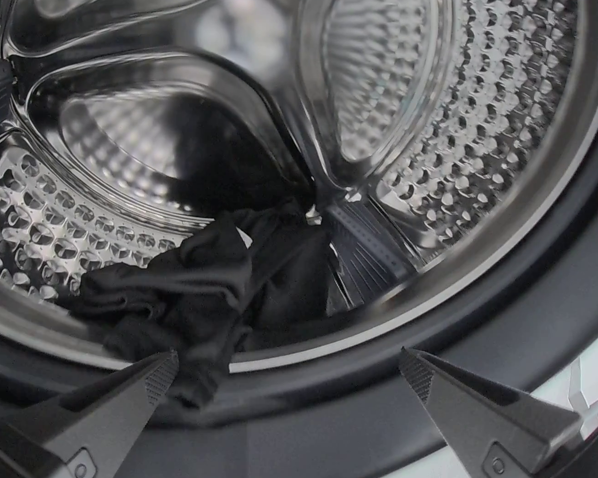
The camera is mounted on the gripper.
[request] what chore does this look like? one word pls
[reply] Laundry
[request] Find the depth of the black garment at (212, 287). Roughly is fine. Use a full sentence.
[reply] The black garment at (212, 287) appears at a camera distance of 17 centimeters.
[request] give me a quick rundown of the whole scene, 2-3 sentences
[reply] The camera looks into a shiny metal washer-type drum with a textured, perforated wall. A crumpled black cloth item lies at the bottom and hangs over the front rim. Two dark gripper fingers reach in from the lower corners, open and not holding anything clearly.
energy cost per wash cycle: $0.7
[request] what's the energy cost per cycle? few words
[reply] $0.7 per wash cycle
[request] Which of pixel (190, 337) and pixel (99, 150) is at the greater distance from the camera? Use a full sentence.
[reply] Comparing pixel (99, 150) and pixel (190, 337), the more distant object is pixel (99, 150).
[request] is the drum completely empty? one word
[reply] No
[request] Between the drum at (441, 67) and the dark rubber seal at (394, 405), what's closest to the camera? Use a full sentence.
[reply] Of the drum at (441, 67) and the dark rubber seal at (394, 405), nearest the camera position is the dark rubber seal.
